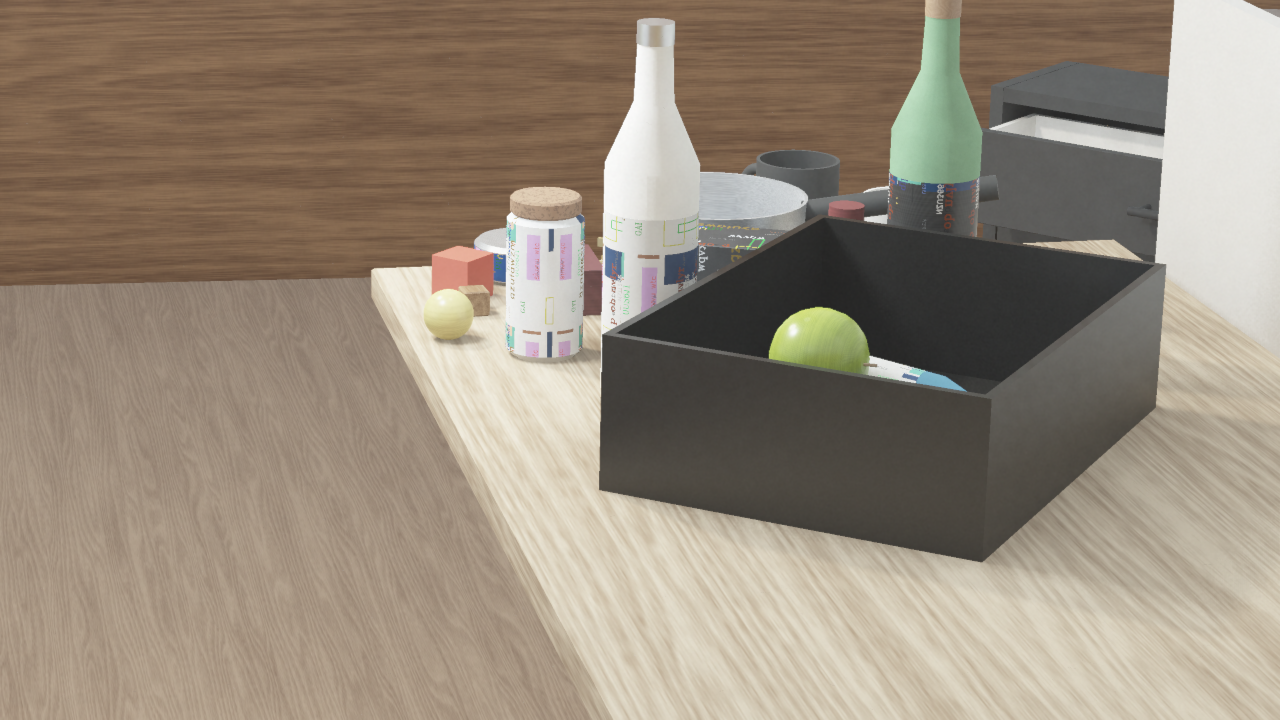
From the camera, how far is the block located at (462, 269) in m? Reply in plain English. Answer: Approximately 2.78 meters.
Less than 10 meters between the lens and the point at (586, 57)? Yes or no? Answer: Yes
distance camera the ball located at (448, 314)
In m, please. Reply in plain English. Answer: The depth is 2.66 meters.
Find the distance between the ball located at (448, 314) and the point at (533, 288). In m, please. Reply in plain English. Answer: I get 0.09 meters.
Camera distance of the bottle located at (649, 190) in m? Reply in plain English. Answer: Its depth is about 2.48 meters.
